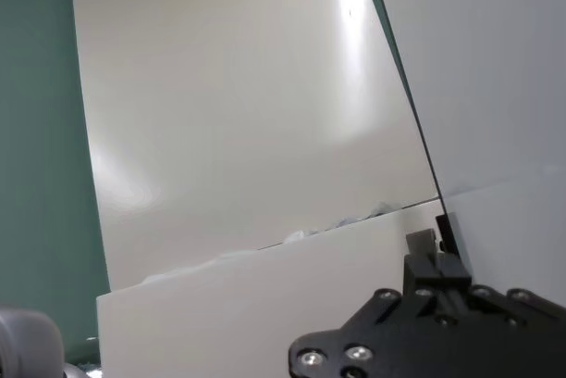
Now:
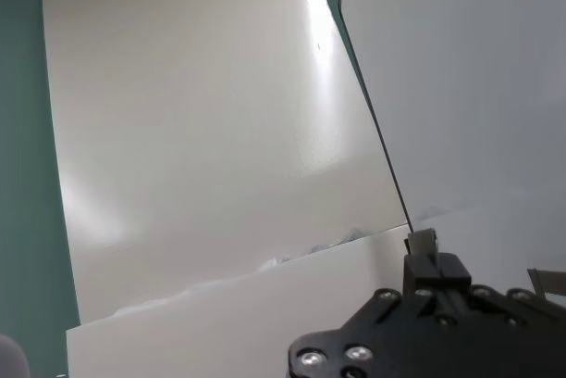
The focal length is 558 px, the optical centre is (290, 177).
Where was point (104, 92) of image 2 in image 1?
[132, 59]
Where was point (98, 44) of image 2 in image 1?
[126, 10]
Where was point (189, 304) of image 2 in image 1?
[216, 273]
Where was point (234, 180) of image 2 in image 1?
[261, 150]
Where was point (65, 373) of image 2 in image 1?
[95, 337]
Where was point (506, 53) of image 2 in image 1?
[561, 30]
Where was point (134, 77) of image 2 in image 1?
[162, 44]
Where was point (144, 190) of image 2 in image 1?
[172, 159]
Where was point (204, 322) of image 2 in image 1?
[231, 292]
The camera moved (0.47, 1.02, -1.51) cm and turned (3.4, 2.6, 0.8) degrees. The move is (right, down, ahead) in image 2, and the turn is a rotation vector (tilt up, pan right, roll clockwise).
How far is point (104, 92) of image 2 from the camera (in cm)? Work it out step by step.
In image 1: (132, 59)
Lens distortion: small
Without the rotation = (132, 59) rotated by (-3.4, -2.6, -0.8) degrees = (105, 94)
Shift in y = 94 - 92 = 2 px, too small to triangulate
Depth ≈ 148.6 cm
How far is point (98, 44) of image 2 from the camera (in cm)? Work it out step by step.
In image 1: (126, 10)
Lens distortion: small
Without the rotation = (126, 10) rotated by (-3.4, -2.6, -0.8) degrees = (99, 46)
Shift in y = 46 - 44 = 2 px, too small to triangulate
Depth ≈ 154.4 cm
